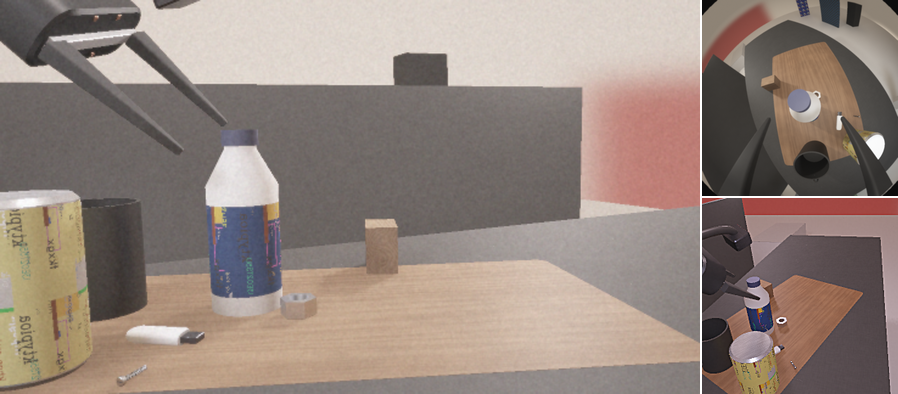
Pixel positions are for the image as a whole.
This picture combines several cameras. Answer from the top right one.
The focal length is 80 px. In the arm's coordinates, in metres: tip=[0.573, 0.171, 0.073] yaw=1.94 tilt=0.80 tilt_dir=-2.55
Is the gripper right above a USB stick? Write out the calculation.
USB stick: pixel (838, 121)
Spot straight below the gripper: (809, 120)
Offset right in the image: about 0.075 m
Offset up in the image: about -0.009 m
Image right, in the arm's axes = (cos(yaw), sin(yaw)) = (cos(1.94), sin(1.94)) = (-0.361, 0.933)
Image up, in the arm's axes = (-sin(yaw), cos(yaw)) = (-0.933, -0.361)
Move = offset right * image right + offset up * image up = 0.075 * (-0.361, 0.933) + (-0.009) * (-0.933, -0.361) = (-0.019, 0.073) m
New position = tip + move = (0.573, 0.171) + (-0.019, 0.073) = (0.554, 0.244) m
Length of the move = sqrt((-0.019)^2 + 0.073^2) = 0.075 m
Lined up (within 0.02 m)? 0.075 >= 0.02, so no
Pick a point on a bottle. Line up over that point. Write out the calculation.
Bottle: pixel (801, 103)
Spot straight below the gripper: (809, 120)
Offset right in the image: about -0.005 m
Offset up in the image: about 0.020 m
Image right, in the arm's axes = (cos(yaw), sin(yaw)) = (cos(1.94), sin(1.94)) = (-0.361, 0.933)
Image up, in the arm's axes = (-sin(yaw), cos(yaw)) = (-0.933, -0.361)
Move = offset right * image right + offset up * image up = -0.005 * (-0.361, 0.933) + 0.020 * (-0.933, -0.361) = (-0.017, -0.012) m
New position = tip + move = (0.573, 0.171) + (-0.017, -0.012) = (0.556, 0.159) m
Length of the move = sqrt((-0.017)^2 + (-0.012)^2) = 0.021 m
Lined up already (within 0.02 m)? 0.021 >= 0.02, so no
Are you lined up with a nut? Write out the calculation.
Nut: pixel (817, 93)
Spot straight below the gripper: (809, 120)
Offset right in the image: about 0.016 m
Offset up in the image: about 0.081 m
Image right, in the arm's axes = (cos(yaw), sin(yaw)) = (cos(1.94), sin(1.94)) = (-0.361, 0.933)
Image up, in the arm's axes = (-sin(yaw), cos(yaw)) = (-0.933, -0.361)
Move = offset right * image right + offset up * image up = 0.016 * (-0.361, 0.933) + 0.081 * (-0.933, -0.361) = (-0.081, -0.014) m
New position = tip + move = (0.573, 0.171) + (-0.081, -0.014) = (0.492, 0.157) m
Length of the move = sqrt((-0.081)^2 + (-0.014)^2) = 0.082 m
Lined up (within 0.02 m)? 0.082 >= 0.02, so no
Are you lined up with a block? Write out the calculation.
Block: pixel (771, 83)
Spot straight below the gripper: (809, 120)
Offset right in the image: about -0.128 m
Offset up in the image: about 0.115 m
Image right, in the arm's axes = (cos(yaw), sin(yaw)) = (cos(1.94), sin(1.94)) = (-0.361, 0.933)
Image up, in the arm's axes = (-sin(yaw), cos(yaw)) = (-0.933, -0.361)
Move = offset right * image right + offset up * image up = -0.128 * (-0.361, 0.933) + 0.115 * (-0.933, -0.361) = (-0.061, -0.161) m
New position = tip + move = (0.573, 0.171) + (-0.061, -0.161) = (0.512, 0.010) m
Length of the move = sqrt((-0.061)^2 + (-0.161)^2) = 0.172 m
Lined up (within 0.02 m)? 0.172 >= 0.02, so no
